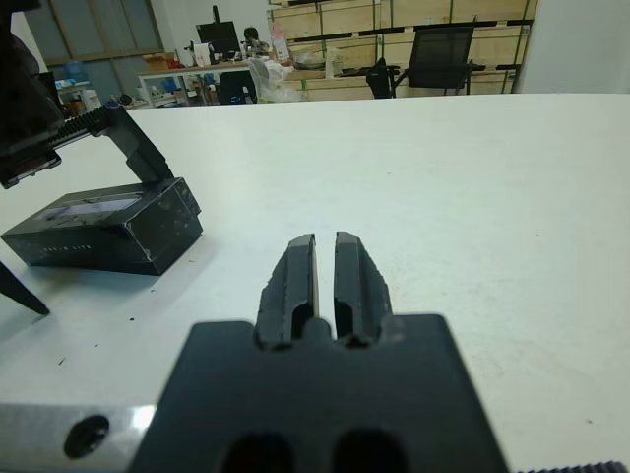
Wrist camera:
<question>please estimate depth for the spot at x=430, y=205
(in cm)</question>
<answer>21.8</answer>
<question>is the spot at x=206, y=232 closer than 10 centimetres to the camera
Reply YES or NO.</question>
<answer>NO.</answer>
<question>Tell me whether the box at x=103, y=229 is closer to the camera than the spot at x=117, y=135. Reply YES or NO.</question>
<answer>YES.</answer>
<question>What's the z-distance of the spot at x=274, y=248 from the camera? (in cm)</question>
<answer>18.7</answer>
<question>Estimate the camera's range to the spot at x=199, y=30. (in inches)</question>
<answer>153.7</answer>
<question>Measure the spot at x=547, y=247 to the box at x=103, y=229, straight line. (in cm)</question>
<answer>24.8</answer>
